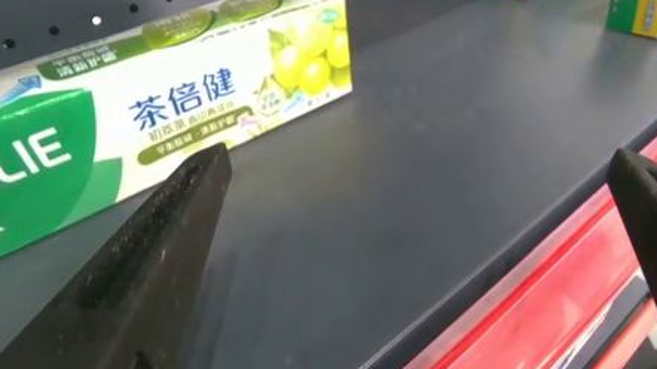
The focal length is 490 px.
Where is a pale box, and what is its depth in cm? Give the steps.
Position in the image: (128, 110)
Edges: (87, 43), (141, 190)
Size in the image = sqrt((141 - 87)^2 + (190 - 43)^2) = 157 px
Physical size: about 6.2 cm
Distance = focal length * physical size / size in the image = 490 * 6.2 / 157 = 19.4 cm
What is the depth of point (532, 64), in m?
0.281
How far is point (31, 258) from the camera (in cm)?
18.8
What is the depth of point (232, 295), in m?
0.172
